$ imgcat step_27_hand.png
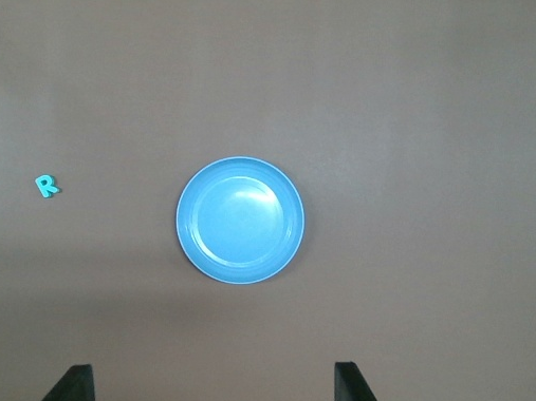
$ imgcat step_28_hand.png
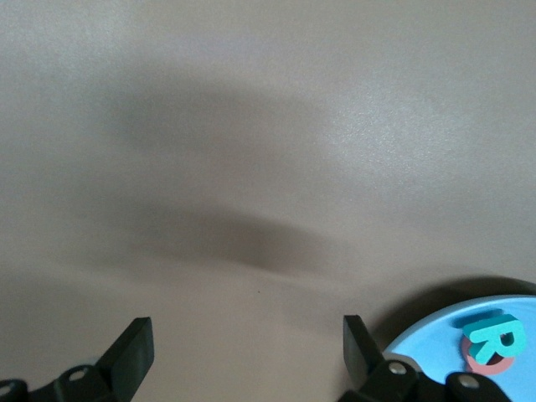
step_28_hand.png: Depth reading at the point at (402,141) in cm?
19.8cm
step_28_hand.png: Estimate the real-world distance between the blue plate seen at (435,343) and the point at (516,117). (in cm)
15.4cm
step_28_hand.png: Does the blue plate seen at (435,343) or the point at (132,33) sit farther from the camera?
The blue plate seen at (435,343)
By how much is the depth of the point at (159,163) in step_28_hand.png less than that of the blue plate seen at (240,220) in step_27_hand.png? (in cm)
43.5cm
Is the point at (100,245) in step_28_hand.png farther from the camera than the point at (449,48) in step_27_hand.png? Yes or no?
No
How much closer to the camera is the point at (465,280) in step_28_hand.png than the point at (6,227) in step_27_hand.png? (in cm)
41.4cm
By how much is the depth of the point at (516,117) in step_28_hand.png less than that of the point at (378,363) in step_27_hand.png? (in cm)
46.8cm
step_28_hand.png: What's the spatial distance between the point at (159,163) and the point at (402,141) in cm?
15.3cm
